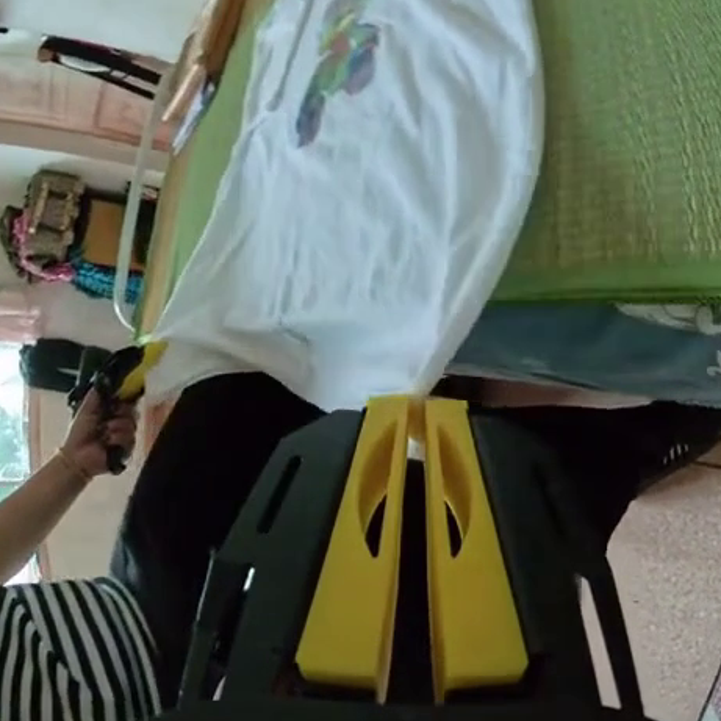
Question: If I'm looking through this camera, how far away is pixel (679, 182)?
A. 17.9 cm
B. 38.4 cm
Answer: A

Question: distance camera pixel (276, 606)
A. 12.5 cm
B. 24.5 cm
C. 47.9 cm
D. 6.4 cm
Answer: D

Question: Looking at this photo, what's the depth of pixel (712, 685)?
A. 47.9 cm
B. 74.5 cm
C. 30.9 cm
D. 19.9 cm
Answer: A

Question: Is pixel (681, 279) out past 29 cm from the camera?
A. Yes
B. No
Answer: B

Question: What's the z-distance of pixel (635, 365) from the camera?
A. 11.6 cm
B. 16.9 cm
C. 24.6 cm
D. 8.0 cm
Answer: C

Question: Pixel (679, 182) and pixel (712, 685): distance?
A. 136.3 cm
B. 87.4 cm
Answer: B

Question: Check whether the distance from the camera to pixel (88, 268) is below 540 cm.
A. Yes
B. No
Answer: A

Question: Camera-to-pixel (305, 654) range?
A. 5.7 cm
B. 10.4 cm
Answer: A

